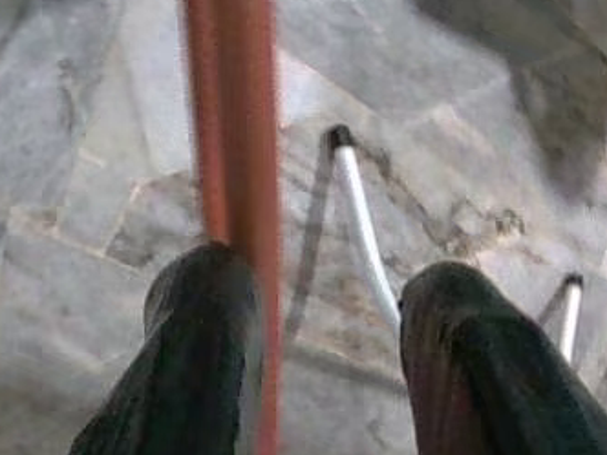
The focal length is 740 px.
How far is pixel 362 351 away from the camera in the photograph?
102.7 centimetres

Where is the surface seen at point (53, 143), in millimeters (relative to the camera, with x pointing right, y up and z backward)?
(-259, 87, -761)

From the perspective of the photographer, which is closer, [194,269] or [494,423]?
[494,423]

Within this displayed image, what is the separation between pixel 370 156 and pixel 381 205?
70 mm

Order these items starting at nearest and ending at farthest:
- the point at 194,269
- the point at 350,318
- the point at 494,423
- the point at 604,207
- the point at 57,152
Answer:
the point at 494,423 < the point at 194,269 < the point at 57,152 < the point at 350,318 < the point at 604,207

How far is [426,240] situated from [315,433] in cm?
31.4

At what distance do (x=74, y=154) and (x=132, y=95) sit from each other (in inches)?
3.54

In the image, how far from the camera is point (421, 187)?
1043mm

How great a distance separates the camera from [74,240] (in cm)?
78.6

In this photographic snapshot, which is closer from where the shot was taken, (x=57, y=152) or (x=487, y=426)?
(x=487, y=426)

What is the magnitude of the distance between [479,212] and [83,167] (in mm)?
599

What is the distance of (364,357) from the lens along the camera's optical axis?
103.0 centimetres

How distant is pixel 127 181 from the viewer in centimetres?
80.9

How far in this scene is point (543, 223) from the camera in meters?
1.199

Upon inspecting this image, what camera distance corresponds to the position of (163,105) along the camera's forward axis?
819mm

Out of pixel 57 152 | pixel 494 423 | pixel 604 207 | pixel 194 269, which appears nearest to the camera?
pixel 494 423

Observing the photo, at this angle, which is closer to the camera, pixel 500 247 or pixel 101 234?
pixel 101 234

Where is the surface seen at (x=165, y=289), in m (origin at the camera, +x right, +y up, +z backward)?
(-0.017, -0.008, -0.089)

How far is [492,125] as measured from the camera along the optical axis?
1104 mm

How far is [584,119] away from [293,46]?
56.1cm

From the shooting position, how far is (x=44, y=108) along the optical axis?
75.2 centimetres

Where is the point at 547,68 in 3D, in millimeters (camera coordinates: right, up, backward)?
(369, 241, -1149)

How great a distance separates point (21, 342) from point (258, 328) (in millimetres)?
753
